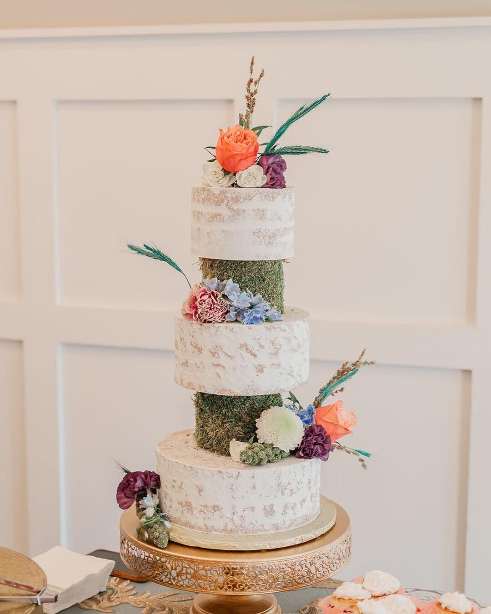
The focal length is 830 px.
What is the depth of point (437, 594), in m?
1.631
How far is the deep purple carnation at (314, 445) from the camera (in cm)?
152.7
